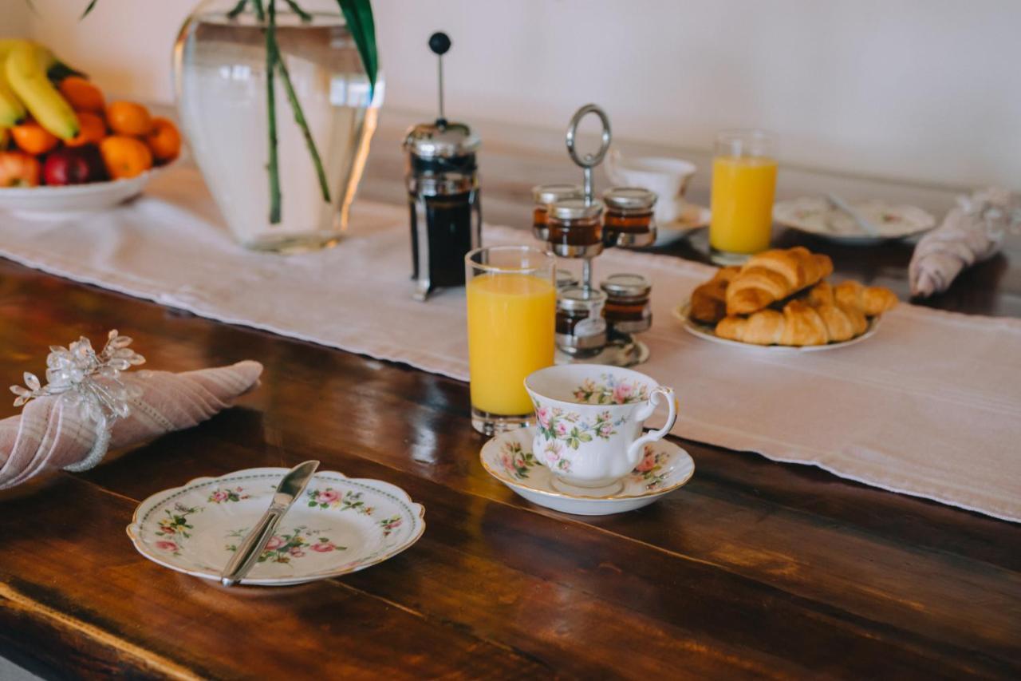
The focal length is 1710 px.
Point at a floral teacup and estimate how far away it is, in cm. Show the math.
Pixel: (594, 421)
Edge pixels: (535, 436), (676, 401)
Apparent size = √((676 - 535)² + (436 - 401)²) = 145 px
True size ≈ 8.8 cm
Depth = focal length × true size / apparent size = 1710 × 8.8 / 145 = 103.8 cm
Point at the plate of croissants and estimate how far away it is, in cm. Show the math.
Pixel: (784, 304)
Edge pixels: (680, 306), (894, 304)
Apparent size = √((894 - 680)² + (306 - 304)²) = 214 px
True size ≈ 16.2 cm
Depth = focal length × true size / apparent size = 1710 × 16.2 / 214 = 129.4 cm
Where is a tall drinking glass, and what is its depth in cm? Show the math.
Pixel: (507, 331)
Edge pixels: (499, 432), (516, 247)
Apparent size = √((516 - 499)² + (432 - 247)²) = 186 px
True size ≈ 12.4 cm
Depth = focal length × true size / apparent size = 1710 × 12.4 / 186 = 114.0 cm
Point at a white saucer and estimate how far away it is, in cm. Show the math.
Pixel: (299, 538)
Edge pixels: (128, 528), (423, 524)
Apparent size = √((423 - 128)² + (528 - 524)²) = 295 px
True size ≈ 17.4 cm
Depth = focal length × true size / apparent size = 1710 × 17.4 / 295 = 100.9 cm
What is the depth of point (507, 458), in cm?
107.2
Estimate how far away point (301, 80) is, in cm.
148.7
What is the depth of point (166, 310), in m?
1.419
